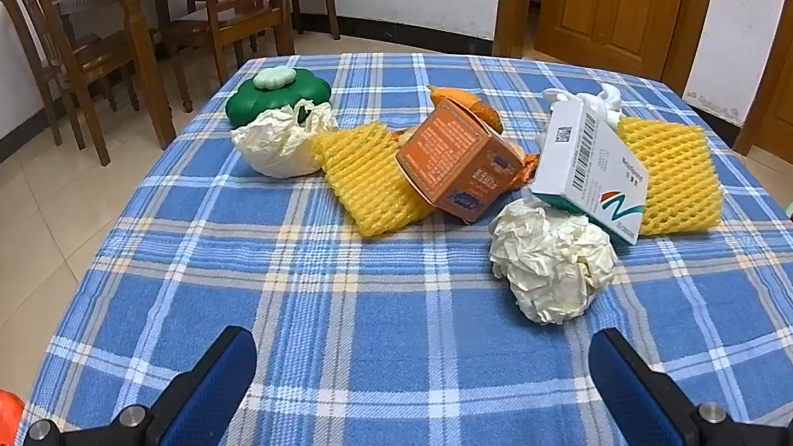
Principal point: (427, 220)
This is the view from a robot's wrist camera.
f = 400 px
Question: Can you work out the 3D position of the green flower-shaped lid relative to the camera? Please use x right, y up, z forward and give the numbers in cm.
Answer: -14.9, 9.6, 30.3

